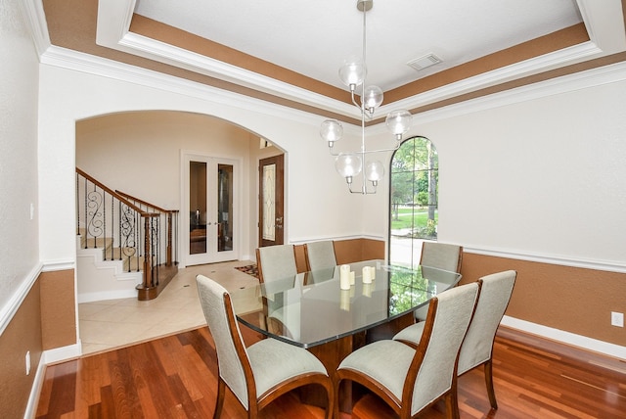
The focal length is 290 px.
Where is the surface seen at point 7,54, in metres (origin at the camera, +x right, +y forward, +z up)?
(-1.53, 1.44, 0.78)

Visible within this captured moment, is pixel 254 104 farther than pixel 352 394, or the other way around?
pixel 254 104

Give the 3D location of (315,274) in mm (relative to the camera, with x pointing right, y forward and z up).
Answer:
(24, 2791, -632)

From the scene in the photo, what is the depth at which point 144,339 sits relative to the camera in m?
2.87

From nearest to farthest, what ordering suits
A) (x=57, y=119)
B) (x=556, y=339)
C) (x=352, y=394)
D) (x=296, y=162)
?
(x=352, y=394), (x=57, y=119), (x=556, y=339), (x=296, y=162)

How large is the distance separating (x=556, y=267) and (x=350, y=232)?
259 centimetres

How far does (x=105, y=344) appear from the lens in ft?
9.03

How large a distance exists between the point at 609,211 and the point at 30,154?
482cm

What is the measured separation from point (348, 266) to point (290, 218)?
5.00 feet

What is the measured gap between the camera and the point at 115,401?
1965 mm

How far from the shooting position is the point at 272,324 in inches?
67.1

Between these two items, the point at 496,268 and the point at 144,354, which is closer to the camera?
the point at 144,354

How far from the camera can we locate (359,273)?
9.59 ft

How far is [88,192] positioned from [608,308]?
272 inches

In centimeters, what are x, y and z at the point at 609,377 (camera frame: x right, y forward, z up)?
(239, 231, -135)

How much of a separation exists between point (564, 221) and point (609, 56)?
149 centimetres

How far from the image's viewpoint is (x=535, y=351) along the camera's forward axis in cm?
269

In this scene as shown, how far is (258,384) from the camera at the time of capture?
1479 mm

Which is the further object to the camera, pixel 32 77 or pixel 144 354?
pixel 144 354

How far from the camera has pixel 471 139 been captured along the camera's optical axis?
11.5 ft

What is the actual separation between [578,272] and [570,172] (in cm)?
98

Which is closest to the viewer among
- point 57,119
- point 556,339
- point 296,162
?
point 57,119

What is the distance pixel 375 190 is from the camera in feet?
14.2
